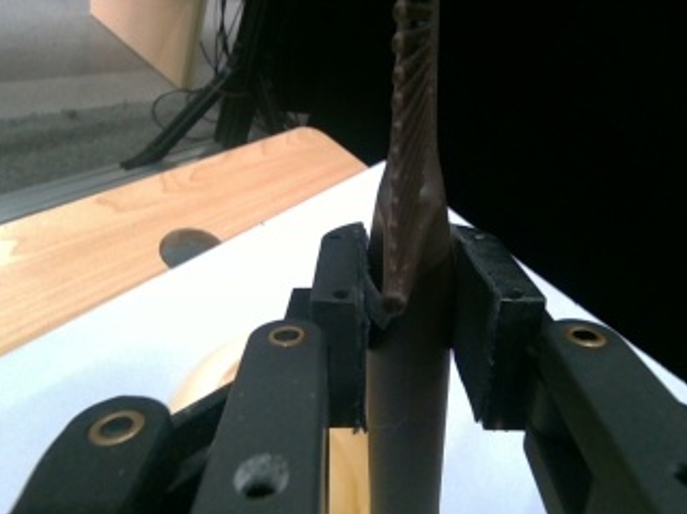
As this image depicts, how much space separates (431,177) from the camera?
3.31 inches

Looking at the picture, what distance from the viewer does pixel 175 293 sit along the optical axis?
30.2cm

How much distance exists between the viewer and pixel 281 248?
0.366 meters

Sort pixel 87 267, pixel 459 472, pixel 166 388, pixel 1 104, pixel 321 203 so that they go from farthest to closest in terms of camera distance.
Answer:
pixel 1 104, pixel 321 203, pixel 87 267, pixel 459 472, pixel 166 388

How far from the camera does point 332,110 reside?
50.57 inches

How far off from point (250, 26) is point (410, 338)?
1.418 meters

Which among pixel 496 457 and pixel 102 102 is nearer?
pixel 496 457

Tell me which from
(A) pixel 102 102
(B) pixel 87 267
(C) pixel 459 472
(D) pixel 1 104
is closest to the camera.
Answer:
(C) pixel 459 472

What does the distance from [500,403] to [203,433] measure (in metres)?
0.050

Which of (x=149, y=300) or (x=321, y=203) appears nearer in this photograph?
(x=149, y=300)

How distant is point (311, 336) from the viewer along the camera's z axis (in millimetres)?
74

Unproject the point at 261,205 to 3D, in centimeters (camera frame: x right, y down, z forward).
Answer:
(-7.3, -4.7, 42.5)

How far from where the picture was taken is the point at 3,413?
221mm

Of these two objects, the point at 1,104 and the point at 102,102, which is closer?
the point at 1,104

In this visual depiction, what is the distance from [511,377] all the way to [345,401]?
29 mm

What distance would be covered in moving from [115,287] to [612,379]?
315mm

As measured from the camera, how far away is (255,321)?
310 millimetres

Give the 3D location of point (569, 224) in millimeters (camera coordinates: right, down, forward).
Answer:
(434, -62, 880)

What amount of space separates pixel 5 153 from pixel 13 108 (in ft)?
0.704

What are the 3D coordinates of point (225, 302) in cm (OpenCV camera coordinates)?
(-7.8, 3.0, 31.2)

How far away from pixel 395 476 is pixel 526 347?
0.145 ft

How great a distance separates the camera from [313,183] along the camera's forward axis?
47.5 cm

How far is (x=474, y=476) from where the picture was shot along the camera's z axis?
0.288m
